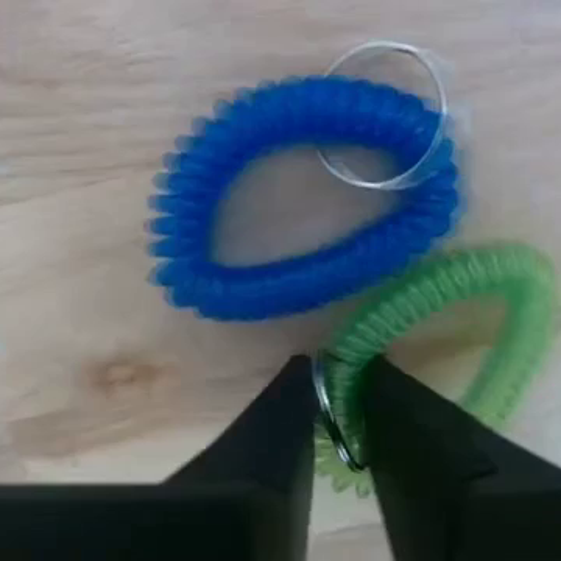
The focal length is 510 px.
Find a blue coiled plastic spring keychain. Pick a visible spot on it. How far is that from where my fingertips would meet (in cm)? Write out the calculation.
Where the fingertips would meet: at (331, 373), depth ≈ 11.0 cm
Blue coiled plastic spring keychain: at (314, 109), depth ≈ 8.1 cm
Ahead = object depth − fingertip depth = 8.1 − 11.0 = -2.9 cm
Right of the fingertips ≈ -0.5 cm
Down from the fingertips ≈ -4.7 cm
Total distance = √(ahead² + right² + down²) = √((-2.9)² + (-0.5)² + (-4.7)²) = 5.5 cm
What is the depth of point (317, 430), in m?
0.099
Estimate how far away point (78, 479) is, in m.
0.114
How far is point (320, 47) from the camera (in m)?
0.083
